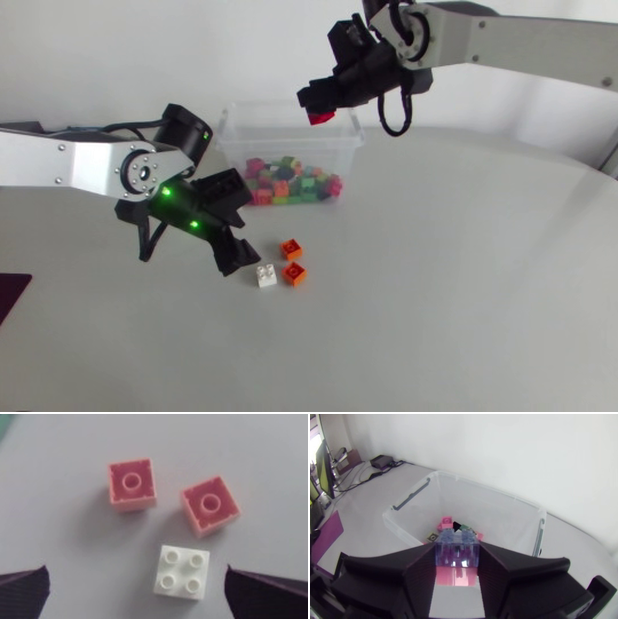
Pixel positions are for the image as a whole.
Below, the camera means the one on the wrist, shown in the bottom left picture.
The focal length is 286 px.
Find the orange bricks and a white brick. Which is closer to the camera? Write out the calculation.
Orange bricks: at (131, 485), depth ~ 20.7 cm
White brick: at (183, 570), depth ~ 17.5 cm
Comparison: 17.5 < 20.7
Answer: white brick
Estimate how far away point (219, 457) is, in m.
0.222
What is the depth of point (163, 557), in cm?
17.9
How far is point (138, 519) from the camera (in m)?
0.212
